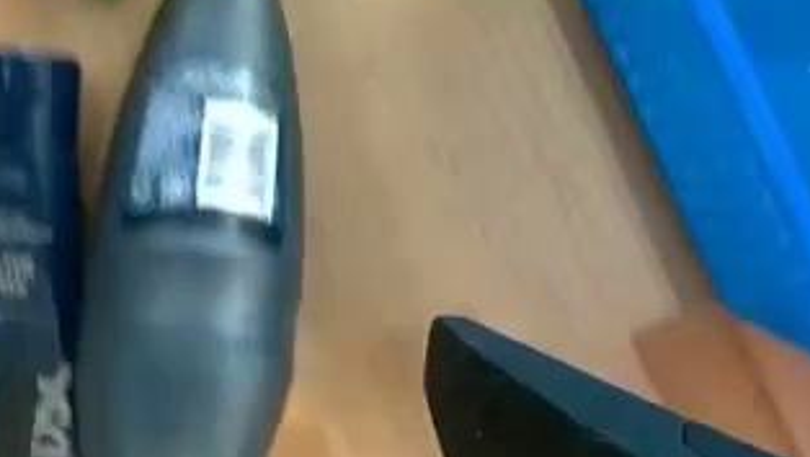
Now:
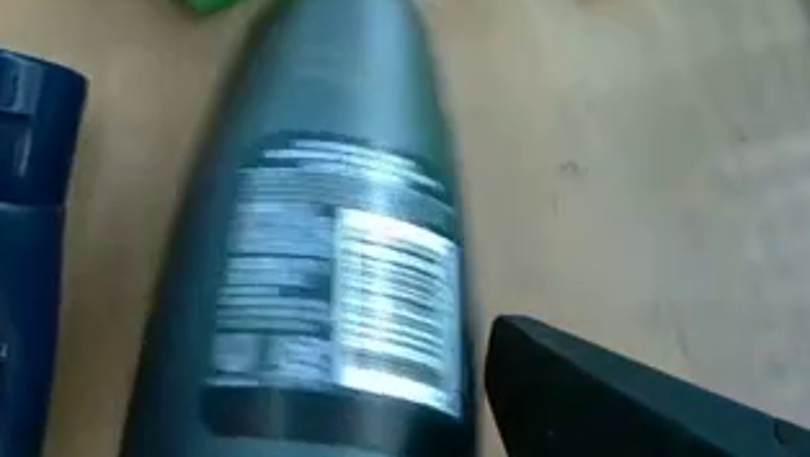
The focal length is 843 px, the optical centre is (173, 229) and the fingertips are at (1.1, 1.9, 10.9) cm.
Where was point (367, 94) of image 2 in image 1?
[237, 39]
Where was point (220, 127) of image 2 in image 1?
[141, 70]
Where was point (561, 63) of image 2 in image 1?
out of view
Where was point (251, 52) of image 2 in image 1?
[160, 22]
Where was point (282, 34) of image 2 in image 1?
[180, 9]
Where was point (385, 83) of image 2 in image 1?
[249, 31]
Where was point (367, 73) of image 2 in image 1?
[237, 26]
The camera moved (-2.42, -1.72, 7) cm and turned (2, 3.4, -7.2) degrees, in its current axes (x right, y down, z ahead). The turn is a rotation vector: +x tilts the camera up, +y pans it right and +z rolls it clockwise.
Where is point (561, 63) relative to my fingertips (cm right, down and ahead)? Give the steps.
Match in image 1: out of view, so can't triangulate
Depth by eye: about 13.2 cm
Right of the camera = (x - centre x) * depth / focal length = (561 - 173) * 13.2 / 843 = 6.1 cm
Down from the camera = (y - centre y) * depth / focal length = (63 - 229) * 13.2 / 843 = -2.6 cm
Offset = (right, down, depth) - fingertips = (6.1, -2.6, 13.2) - (1.1, 1.9, 10.9) = (5.0, -4.5, 2.3) cm
Between the fingers? no
